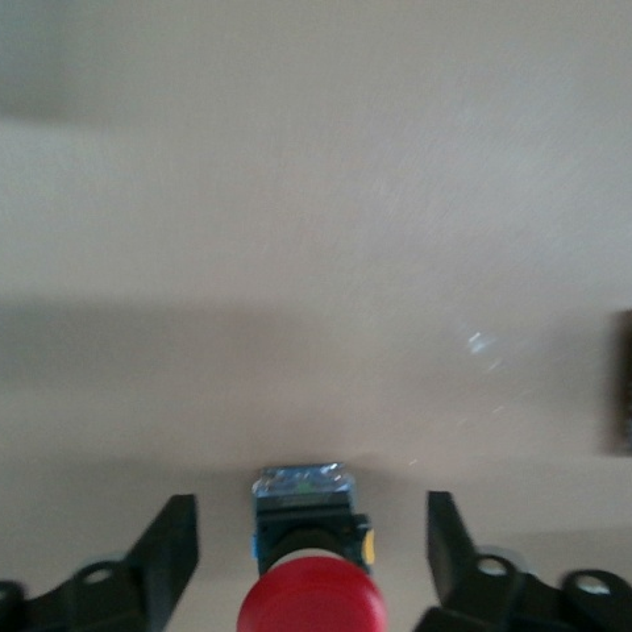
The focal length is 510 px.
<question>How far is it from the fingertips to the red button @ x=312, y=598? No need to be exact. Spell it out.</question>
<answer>four centimetres</answer>
